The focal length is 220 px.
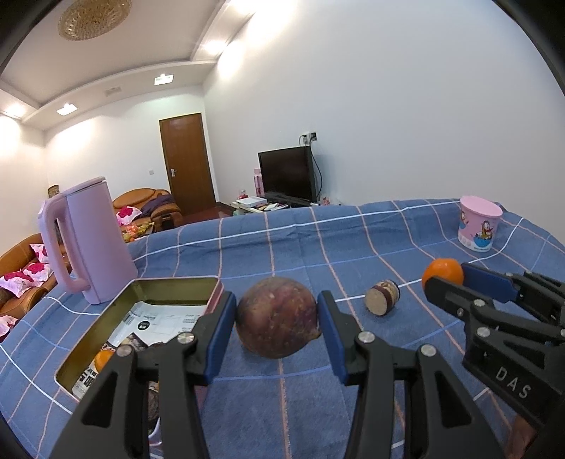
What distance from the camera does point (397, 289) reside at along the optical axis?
0.209 m

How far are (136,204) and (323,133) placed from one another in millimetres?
3105

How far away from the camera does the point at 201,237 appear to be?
39.1cm

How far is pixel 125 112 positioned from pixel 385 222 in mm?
4573

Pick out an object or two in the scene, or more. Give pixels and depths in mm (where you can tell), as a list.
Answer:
- cut roll (382, 300): 205 mm
- tin (148, 286): 262 mm
- pink kettle (87, 240)
- brown-purple fruit (276, 317): 103 mm
- cloth (318, 247): 363 mm

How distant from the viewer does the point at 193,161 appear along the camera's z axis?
12.559 feet

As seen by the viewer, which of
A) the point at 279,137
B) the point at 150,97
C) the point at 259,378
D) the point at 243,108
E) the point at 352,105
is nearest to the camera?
the point at 259,378

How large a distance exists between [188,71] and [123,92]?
1268mm

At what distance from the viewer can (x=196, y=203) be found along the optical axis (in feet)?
13.386

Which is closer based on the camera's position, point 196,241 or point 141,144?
point 196,241

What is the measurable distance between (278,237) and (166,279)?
0.650ft

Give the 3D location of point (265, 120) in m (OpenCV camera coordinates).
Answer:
(-0.114, -1.287, 2.035)

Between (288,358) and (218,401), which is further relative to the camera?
(288,358)

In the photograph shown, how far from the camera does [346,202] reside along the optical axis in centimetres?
150.1

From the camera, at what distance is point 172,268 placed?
36.9cm

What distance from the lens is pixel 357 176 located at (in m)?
1.341

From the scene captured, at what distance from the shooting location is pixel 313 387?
14.8 centimetres

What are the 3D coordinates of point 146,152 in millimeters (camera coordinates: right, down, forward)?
(-2433, -1661, 3260)
